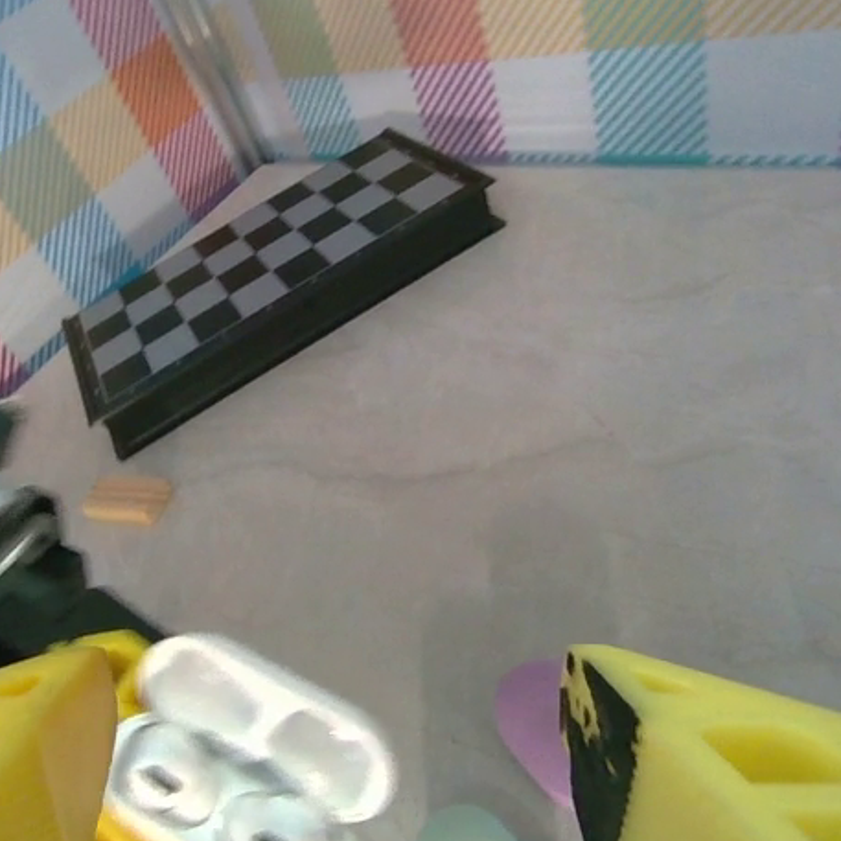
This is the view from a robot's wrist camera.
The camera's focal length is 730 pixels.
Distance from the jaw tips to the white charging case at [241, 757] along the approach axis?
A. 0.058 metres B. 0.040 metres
B
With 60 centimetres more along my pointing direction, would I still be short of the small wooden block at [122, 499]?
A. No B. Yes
A
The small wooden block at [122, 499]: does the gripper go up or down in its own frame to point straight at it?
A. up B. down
B
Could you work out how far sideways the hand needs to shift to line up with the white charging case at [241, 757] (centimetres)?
2.0 centimetres to the left
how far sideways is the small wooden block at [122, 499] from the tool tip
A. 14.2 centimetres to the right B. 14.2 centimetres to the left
B
